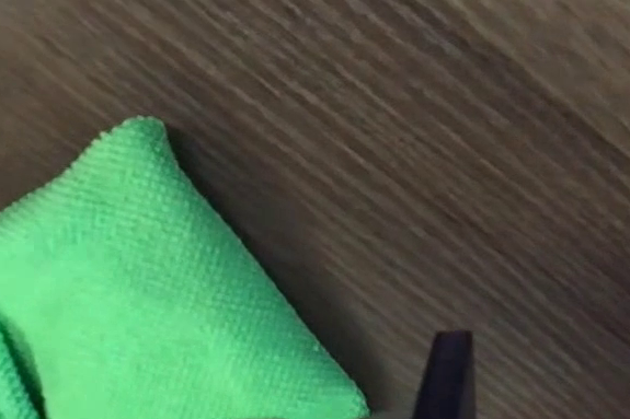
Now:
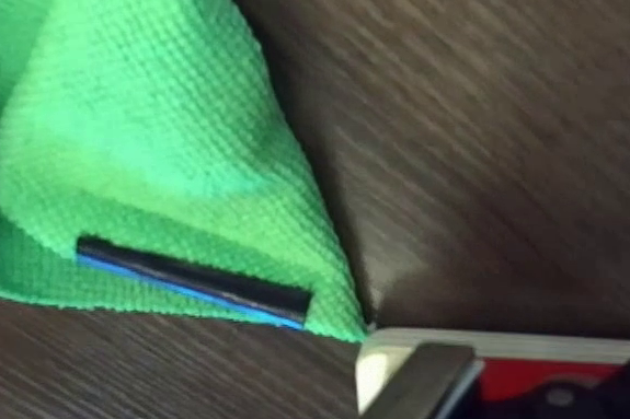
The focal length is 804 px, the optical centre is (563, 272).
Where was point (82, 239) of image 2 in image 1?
out of view
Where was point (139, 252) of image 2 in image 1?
out of view
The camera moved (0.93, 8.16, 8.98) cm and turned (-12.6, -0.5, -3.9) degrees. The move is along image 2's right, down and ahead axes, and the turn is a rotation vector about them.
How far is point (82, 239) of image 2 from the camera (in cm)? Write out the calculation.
In image 1: out of view, so can't triangulate
Estimated depth ≈ 16.8 cm
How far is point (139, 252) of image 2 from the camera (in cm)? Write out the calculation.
In image 1: out of view, so can't triangulate
Estimated depth ≈ 17.2 cm
